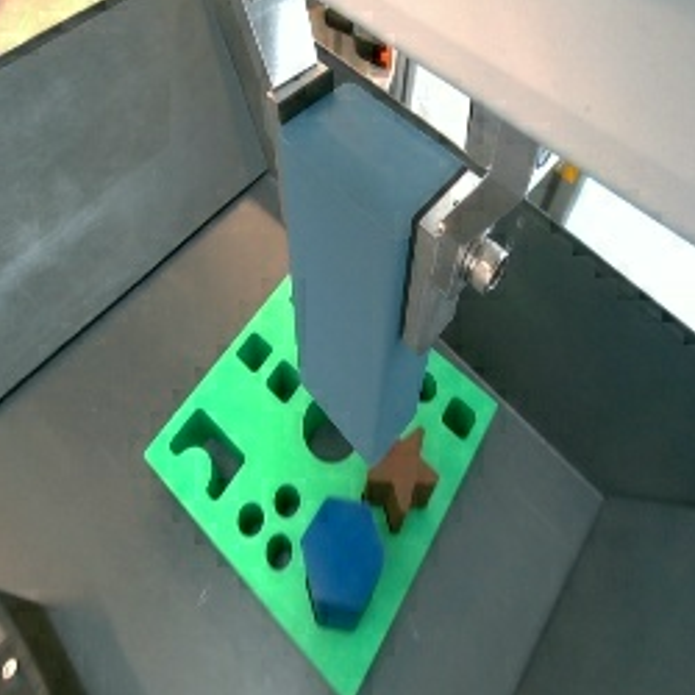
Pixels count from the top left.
> Find the depth of the surface at (540, 348). No need to be exact. Don't use digits.
forty-two centimetres
> Which is the far one, the surface at (315, 93) or the surface at (40, 640)?
the surface at (40, 640)
> Guess how far the surface at (490, 568) is from the lens. No need to be exact. Don't use digits.
forty centimetres
> Which is nearer to us in this shot, the surface at (268, 398) or the surface at (346, 379)?
the surface at (346, 379)
> i need the depth for the surface at (557, 223)
No need to be exact. Don't use digits.
thirty-seven centimetres
